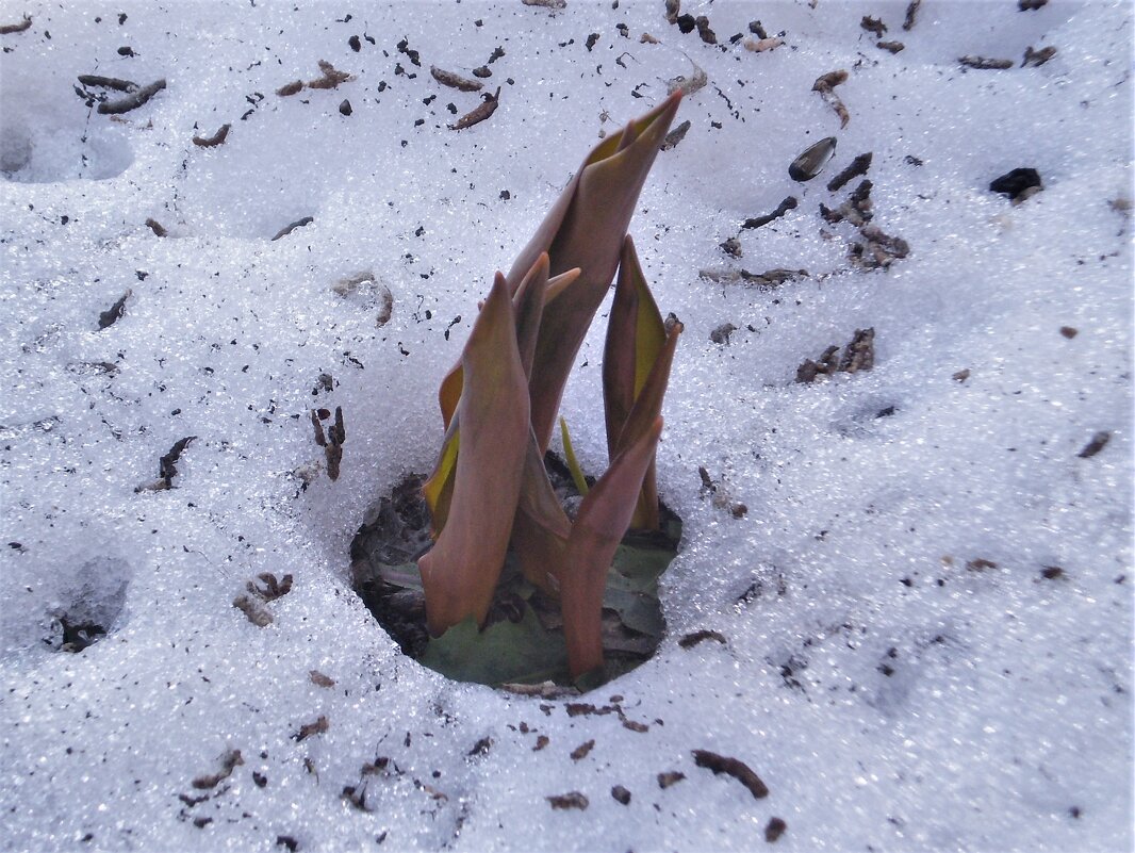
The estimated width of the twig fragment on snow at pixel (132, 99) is 4 millimetres.
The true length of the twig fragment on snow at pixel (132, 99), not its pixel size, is 21 millimetres.
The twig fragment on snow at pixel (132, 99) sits 352 millimetres from the camera.
